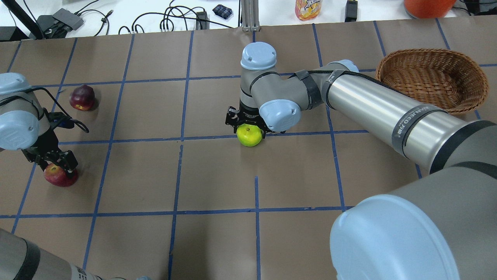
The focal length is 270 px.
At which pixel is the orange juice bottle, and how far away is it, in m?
(305, 10), 1.146 m
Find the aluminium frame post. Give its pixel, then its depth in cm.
(250, 14), 99.6 cm
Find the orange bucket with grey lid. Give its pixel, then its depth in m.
(425, 9), 1.095 m
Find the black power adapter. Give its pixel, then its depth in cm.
(351, 6), 117.4 cm
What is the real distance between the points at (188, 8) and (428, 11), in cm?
102.6
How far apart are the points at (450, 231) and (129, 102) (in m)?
0.978
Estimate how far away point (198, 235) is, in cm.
76.8
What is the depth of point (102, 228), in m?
0.789
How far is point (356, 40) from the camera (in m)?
1.029
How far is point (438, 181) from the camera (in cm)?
24.2
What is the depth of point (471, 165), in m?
0.250
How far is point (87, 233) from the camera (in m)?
0.786
